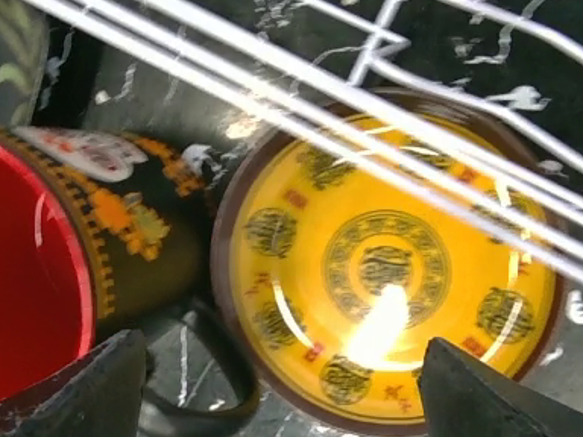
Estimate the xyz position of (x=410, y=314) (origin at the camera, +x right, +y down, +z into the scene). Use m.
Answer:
(0.053, 0.043, 0.263)

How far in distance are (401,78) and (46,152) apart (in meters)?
0.146

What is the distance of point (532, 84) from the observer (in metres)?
0.244

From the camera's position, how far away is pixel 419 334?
26.3cm

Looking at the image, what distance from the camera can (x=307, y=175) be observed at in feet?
0.856

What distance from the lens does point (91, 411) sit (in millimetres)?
107

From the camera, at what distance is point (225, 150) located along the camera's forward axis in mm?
281

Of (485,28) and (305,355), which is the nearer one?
(485,28)

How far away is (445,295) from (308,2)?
0.139 metres

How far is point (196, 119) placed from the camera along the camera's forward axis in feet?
0.927

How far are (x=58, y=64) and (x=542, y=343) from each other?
0.258 m

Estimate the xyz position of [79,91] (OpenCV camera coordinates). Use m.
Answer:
(-0.104, -0.062, 0.296)

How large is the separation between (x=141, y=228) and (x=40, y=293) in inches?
3.78

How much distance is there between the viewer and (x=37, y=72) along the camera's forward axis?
0.942 ft

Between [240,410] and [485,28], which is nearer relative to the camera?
[240,410]

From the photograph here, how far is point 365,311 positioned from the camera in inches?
10.57

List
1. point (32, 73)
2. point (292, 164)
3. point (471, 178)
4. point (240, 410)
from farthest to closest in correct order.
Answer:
point (32, 73) → point (292, 164) → point (471, 178) → point (240, 410)

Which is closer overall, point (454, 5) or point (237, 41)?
point (454, 5)

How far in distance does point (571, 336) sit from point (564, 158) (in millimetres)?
75

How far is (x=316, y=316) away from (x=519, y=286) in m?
0.089

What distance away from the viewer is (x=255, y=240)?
0.268 meters

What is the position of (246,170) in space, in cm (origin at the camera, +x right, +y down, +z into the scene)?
(-1.9, -2.0, 26.0)

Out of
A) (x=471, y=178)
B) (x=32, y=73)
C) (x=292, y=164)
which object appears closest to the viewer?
(x=471, y=178)
